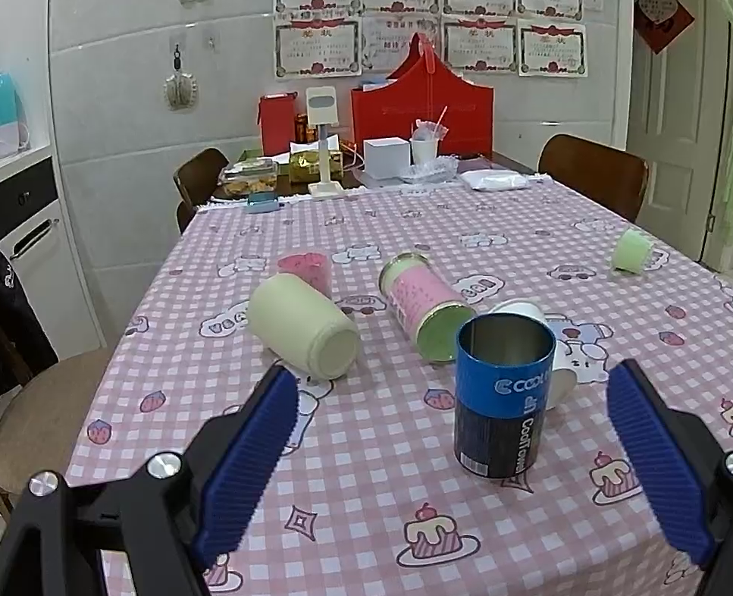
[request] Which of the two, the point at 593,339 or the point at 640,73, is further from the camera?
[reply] The point at 640,73.
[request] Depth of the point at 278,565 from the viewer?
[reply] 273 millimeters.
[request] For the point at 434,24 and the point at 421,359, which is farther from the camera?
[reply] The point at 434,24.
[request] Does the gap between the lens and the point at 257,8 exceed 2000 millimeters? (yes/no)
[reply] No.
